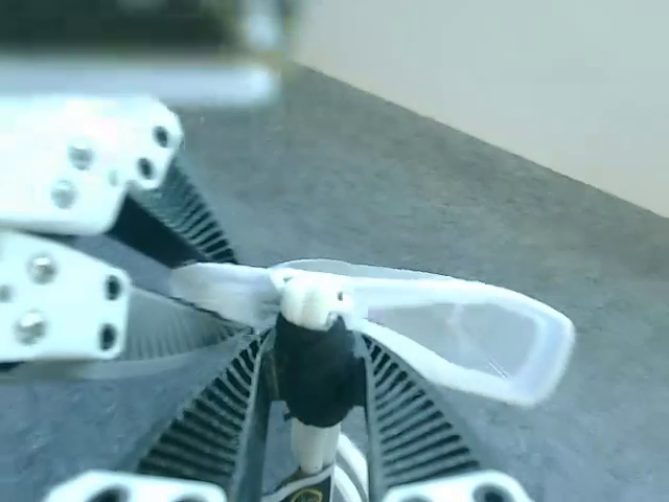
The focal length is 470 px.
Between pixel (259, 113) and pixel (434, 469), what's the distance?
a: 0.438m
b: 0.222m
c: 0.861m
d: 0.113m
a
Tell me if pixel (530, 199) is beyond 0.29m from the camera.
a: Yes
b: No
a
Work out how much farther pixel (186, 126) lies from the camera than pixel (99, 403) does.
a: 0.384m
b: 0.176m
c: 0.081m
b
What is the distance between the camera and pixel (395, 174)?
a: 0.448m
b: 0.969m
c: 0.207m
a
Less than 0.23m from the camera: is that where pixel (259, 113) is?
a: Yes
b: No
b
